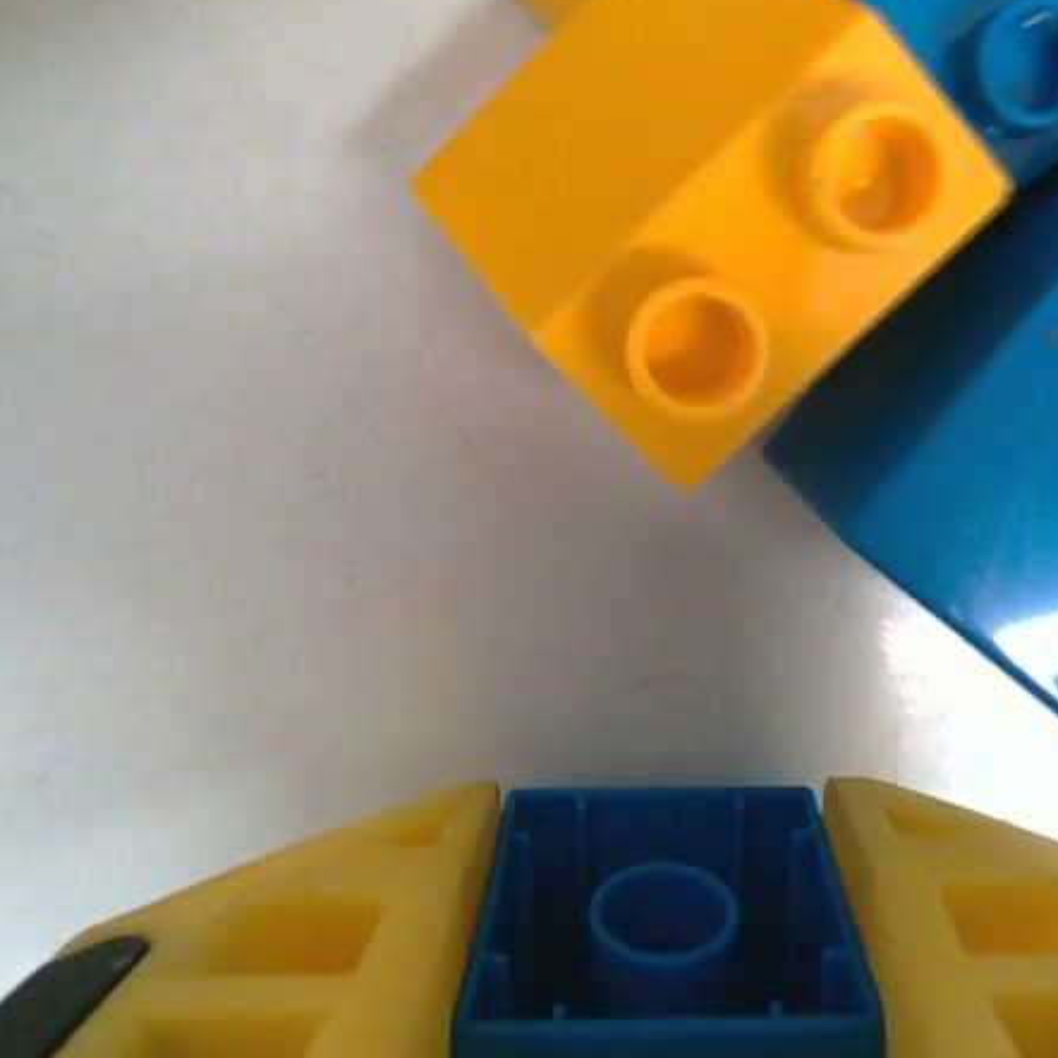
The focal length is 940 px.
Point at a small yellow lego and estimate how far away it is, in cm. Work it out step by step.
Position in the image: (721, 173)
Endpoints: (536, 343), (878, 21)
Span in the image = √((878 − 536)² + (343 − 21)²) = 470 px
Real span ≈ 3.1 cm
Distance from the camera = focal length × real span ÷ span in the image = 940 × 3.1 ÷ 470 = 6.2 cm
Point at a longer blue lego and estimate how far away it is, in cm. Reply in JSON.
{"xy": [1049, 17], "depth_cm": 7.0}
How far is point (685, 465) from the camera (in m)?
0.067
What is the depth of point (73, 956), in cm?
6.2
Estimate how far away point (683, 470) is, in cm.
6.7
